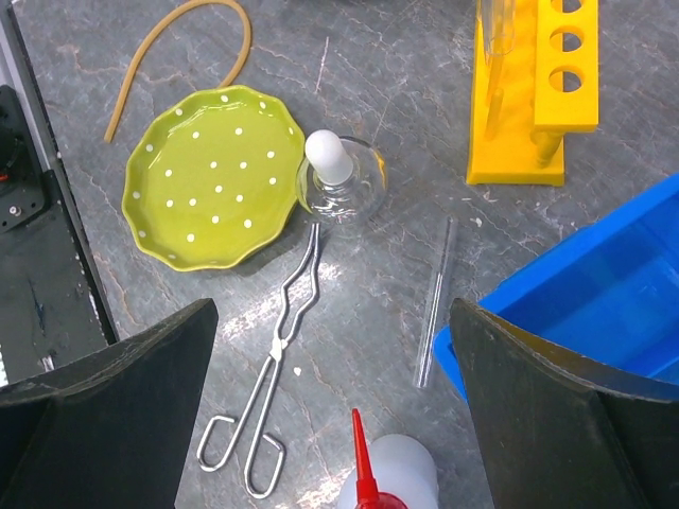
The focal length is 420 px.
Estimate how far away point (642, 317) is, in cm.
30.9
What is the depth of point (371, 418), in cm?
33.9
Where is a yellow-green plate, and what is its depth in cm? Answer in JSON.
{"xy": [213, 175], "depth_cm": 41.8}
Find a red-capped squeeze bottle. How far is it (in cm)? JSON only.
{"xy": [398, 478], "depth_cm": 23.1}
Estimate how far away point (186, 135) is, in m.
0.436
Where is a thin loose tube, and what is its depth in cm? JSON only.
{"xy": [435, 302], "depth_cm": 35.0}
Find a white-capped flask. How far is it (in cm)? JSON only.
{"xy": [340, 175], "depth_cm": 31.4}
